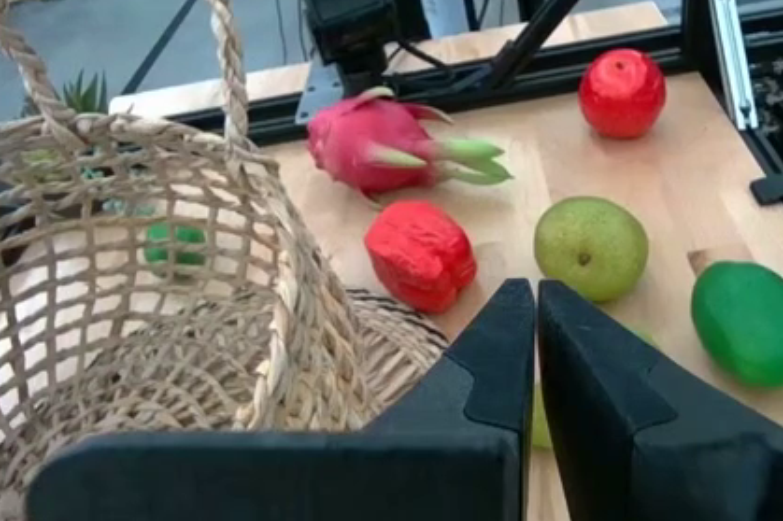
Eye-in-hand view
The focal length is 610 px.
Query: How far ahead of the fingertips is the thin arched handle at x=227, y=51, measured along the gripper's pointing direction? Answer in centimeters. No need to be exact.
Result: Approx. 19 centimeters.
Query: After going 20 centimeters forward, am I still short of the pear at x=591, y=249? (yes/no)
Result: yes
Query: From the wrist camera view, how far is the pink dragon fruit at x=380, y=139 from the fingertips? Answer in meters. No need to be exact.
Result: I'd put it at 0.44 meters.
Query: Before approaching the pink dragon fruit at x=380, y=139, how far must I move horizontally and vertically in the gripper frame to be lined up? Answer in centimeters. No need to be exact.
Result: It's 10 centimeters to the left and 7 centimeters down.
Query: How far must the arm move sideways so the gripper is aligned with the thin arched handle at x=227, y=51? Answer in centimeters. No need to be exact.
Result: My estimate is 13 centimeters to the left.
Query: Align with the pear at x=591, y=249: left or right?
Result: It's right for the pear at x=591, y=249.
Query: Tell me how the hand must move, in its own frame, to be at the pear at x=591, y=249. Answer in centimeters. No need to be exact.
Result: Measured from the fingertips in the gripper's own frame, the pear at x=591, y=249 lies 7 centimeters to the right, 11 centimeters down and 29 centimeters forward.
